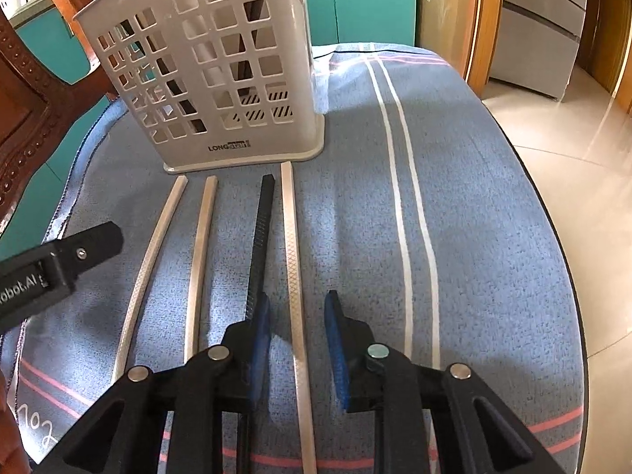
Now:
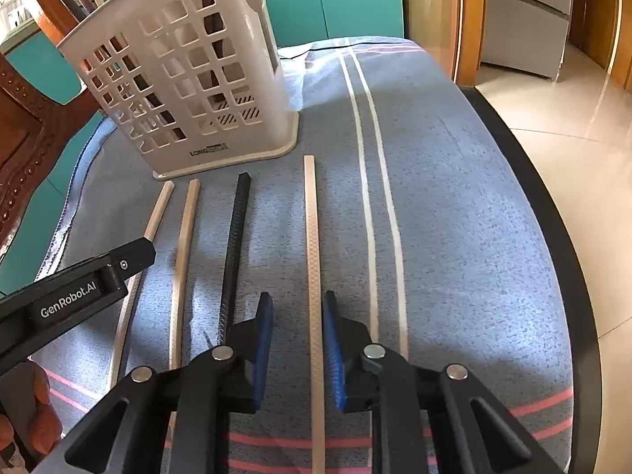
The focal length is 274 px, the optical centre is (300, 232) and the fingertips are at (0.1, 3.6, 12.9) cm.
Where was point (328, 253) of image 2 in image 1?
[361, 267]
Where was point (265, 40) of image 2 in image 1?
[306, 35]
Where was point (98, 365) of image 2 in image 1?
[98, 372]
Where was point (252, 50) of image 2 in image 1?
[293, 44]
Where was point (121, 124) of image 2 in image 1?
[135, 110]
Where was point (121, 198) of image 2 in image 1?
[127, 189]
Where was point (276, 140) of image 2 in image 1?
[304, 142]
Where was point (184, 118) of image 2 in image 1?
[207, 109]
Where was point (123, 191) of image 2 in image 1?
[130, 182]
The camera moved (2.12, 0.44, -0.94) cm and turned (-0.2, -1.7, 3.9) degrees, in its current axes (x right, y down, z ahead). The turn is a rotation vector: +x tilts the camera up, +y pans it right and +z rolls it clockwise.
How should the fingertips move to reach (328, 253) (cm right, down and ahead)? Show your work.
Match in image 1: (361, 267)
Lens distortion: small
Corrected for the turn = (361, 267) rotated by (0.2, 1.7, -3.9) degrees = (372, 262)
Parallax in x = 372 - 328 = 44 px
Pixels from centre = 372 - 300 = 72 px
Depth = (focal length * move right - pixels from centre * move ahead) / parallax = (274 * 2.12 - 72 * (-0.94)) / 44 = (580.88 - (-67.68)) / 44 = 648.56 / 44 = 14.7 cm
Right of the camera = (x - centre x) * depth / focal length = (328 - 300) * 14.7 / 274 = 1.5 cm
Down from the camera = (y - centre y) * depth / focal length = (253 - 232) * 14.7 / 274 = 1.1 cm
From the fingertips = (right, down, depth) - fingertips = (1.5, 1.1, 14.7) - (0.1, 3.6, 12.9) = (1.4, -2.5, 1.8) cm
If I closed now, would that point be between the fingertips? no
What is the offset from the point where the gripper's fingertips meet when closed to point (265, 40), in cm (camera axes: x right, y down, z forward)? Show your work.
Match in image 1: (306, 35)
Lens distortion: too large to triangulate
Depth: about 15.1 cm
Right of the camera: about -2.3 cm
Down from the camera: about -12.9 cm
From the fingertips = (right, down, depth) - fingertips = (-2.3, -12.9, 15.1) - (0.1, 3.6, 12.9) = (-2.4, -16.5, 2.2) cm
If I closed now, would that point be between the fingertips? no
